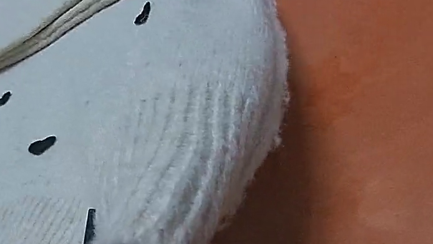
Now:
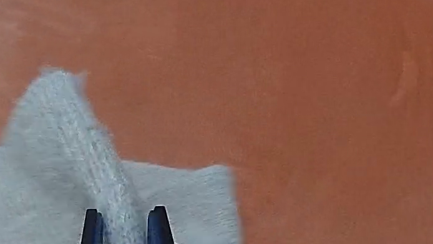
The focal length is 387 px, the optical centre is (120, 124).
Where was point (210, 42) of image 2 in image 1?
out of view
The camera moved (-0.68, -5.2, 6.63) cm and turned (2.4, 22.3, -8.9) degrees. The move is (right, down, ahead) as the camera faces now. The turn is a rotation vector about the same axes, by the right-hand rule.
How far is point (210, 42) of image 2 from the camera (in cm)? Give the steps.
Same point in image 1: out of view, so can't triangulate
Depth by eye ≈ 28.7 cm
